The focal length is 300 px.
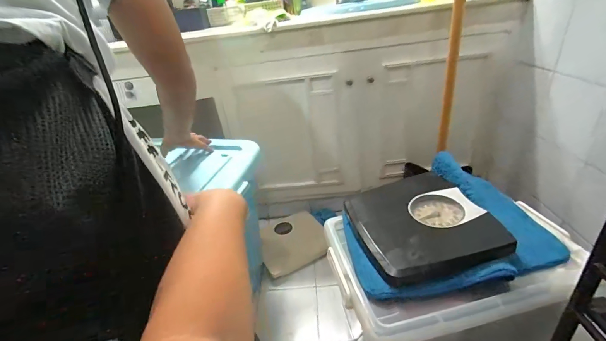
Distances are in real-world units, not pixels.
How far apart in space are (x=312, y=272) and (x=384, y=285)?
516 mm

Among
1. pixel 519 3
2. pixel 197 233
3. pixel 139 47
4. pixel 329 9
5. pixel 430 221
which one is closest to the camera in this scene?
pixel 197 233

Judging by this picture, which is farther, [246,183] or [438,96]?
[438,96]

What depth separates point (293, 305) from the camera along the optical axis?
3.246 ft

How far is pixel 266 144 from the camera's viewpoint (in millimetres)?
1225

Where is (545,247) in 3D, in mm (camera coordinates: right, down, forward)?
(509, 160, 627)

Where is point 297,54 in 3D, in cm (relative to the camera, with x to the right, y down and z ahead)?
(-1.9, -39.9, 102.9)

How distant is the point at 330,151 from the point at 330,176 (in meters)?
0.11

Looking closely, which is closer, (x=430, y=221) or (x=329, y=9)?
(x=430, y=221)

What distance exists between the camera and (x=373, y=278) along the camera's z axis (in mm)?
645

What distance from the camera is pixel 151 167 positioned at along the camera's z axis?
0.32 metres

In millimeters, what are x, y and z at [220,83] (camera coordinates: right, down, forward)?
(-301, -315, 1090)

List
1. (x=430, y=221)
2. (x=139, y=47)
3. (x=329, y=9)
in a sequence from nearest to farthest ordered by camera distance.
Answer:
1. (x=139, y=47)
2. (x=430, y=221)
3. (x=329, y=9)

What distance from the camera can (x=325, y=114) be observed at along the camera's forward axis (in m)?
1.11

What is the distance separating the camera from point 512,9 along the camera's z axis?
38.39 inches

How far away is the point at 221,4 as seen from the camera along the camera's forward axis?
1.22 meters

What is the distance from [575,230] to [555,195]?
4.39 inches

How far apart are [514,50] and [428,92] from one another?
1.009 ft

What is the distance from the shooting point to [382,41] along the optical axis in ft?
3.20

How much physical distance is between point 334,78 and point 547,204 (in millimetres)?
802

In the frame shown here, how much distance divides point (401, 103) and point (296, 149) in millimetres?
431

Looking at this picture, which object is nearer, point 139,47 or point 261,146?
point 139,47

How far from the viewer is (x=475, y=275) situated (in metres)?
0.60
